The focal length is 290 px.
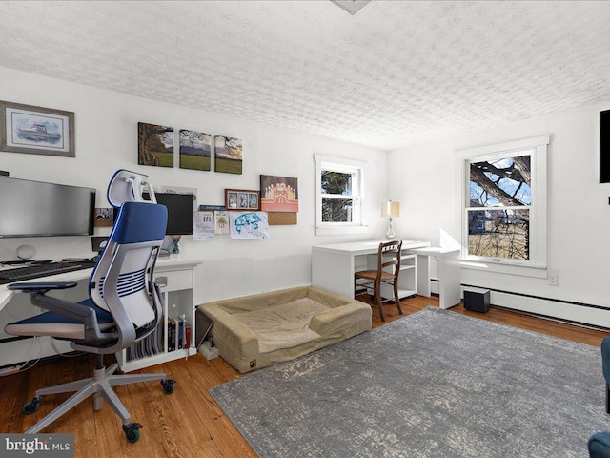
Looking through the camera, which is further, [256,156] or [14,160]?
[256,156]

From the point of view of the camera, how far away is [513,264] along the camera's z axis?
11.9 ft

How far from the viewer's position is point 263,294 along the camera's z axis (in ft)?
11.2

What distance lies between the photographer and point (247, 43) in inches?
77.5

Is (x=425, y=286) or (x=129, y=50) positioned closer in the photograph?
(x=129, y=50)

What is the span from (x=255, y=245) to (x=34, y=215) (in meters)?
2.00

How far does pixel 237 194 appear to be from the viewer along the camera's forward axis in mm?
3348

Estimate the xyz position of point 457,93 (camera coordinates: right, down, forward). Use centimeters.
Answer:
(148, -130, 279)

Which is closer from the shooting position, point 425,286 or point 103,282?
point 103,282

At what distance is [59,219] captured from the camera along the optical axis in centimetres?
221

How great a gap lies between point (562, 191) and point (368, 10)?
3.14 meters

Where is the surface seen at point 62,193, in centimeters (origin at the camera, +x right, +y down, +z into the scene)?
(-186, -27, 222)

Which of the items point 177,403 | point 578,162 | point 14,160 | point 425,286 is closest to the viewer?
point 177,403

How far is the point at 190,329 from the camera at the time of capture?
252cm

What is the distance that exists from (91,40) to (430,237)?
175 inches

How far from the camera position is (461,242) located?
4.11 m

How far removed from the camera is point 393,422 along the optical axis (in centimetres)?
165

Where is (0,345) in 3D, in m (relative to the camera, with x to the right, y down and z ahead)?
(-2.35, 0.90, 2.23)

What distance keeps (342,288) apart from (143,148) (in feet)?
8.49

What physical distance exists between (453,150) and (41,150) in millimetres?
4684

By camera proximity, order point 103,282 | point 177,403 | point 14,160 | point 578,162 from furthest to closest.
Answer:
point 578,162
point 14,160
point 177,403
point 103,282

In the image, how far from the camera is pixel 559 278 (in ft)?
10.9

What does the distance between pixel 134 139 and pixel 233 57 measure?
132cm
